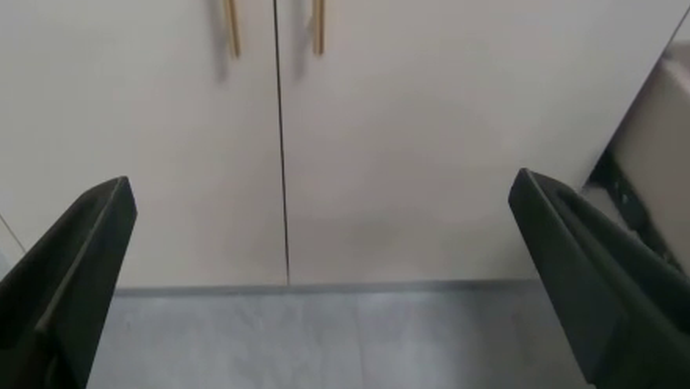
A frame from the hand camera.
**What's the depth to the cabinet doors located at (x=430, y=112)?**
~24.0 inches.

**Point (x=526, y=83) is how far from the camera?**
~23.4 inches.

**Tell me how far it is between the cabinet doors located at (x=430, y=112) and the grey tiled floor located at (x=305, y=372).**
~20.7 inches.

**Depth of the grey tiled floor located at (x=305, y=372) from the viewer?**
~35.0 inches.

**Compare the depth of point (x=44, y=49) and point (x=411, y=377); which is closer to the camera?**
Point (x=44, y=49).

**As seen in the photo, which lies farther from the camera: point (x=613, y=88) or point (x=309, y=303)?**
Point (x=309, y=303).

